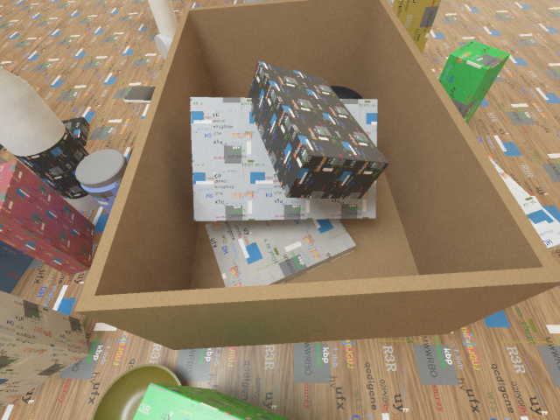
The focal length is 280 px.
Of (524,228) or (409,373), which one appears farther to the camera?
(409,373)

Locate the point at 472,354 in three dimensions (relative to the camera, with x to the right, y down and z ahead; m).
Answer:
(0.268, 0.201, 0.386)

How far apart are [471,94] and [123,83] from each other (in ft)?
2.92

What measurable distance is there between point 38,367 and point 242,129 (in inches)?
16.60

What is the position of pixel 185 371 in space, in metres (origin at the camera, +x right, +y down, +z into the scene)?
(-0.135, 0.229, 0.395)

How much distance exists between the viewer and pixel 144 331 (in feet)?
0.98

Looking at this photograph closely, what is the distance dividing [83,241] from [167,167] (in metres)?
0.24

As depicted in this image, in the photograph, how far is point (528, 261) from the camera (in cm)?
24.3

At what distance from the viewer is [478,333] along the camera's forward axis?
0.40 meters

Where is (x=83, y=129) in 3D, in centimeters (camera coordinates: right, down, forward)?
(-48.6, -20.0, 68.9)

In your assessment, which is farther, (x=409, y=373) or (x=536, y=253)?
(x=409, y=373)

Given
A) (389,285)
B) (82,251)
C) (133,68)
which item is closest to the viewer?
(389,285)

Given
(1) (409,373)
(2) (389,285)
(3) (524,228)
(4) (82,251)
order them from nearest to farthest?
(2) (389,285) < (3) (524,228) < (1) (409,373) < (4) (82,251)

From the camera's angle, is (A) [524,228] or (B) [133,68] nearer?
(A) [524,228]

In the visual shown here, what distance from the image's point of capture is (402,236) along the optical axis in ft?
1.61

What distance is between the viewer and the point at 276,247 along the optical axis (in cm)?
46.8

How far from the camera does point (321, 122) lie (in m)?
0.34

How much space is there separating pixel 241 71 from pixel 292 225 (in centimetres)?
41.7

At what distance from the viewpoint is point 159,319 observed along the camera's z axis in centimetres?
26.3

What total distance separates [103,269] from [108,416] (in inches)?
9.75

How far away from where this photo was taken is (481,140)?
2.014ft

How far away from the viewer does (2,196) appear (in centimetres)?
35.8

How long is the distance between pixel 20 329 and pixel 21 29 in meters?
1.36
